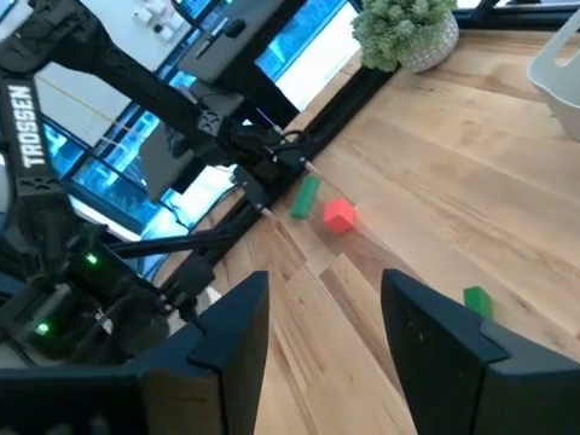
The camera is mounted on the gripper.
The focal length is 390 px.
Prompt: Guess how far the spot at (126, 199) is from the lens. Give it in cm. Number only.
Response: 334.3

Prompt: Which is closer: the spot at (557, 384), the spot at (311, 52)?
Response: spot at (557, 384)

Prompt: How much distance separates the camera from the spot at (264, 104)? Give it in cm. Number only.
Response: 99.9

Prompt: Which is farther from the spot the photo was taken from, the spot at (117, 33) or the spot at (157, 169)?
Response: spot at (117, 33)

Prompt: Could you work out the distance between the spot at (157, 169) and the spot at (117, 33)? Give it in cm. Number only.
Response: 209.4

